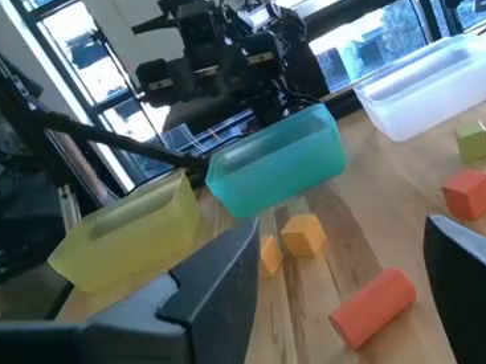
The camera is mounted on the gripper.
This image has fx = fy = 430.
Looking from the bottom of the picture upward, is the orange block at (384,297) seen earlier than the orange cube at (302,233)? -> yes
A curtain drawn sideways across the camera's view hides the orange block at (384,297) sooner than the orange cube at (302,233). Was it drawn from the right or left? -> right
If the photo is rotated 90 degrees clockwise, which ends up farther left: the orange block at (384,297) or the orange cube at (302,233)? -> the orange block
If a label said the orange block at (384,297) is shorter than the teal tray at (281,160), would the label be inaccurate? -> no
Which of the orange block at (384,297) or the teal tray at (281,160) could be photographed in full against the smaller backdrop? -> the orange block
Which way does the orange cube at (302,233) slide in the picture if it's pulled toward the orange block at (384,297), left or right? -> right
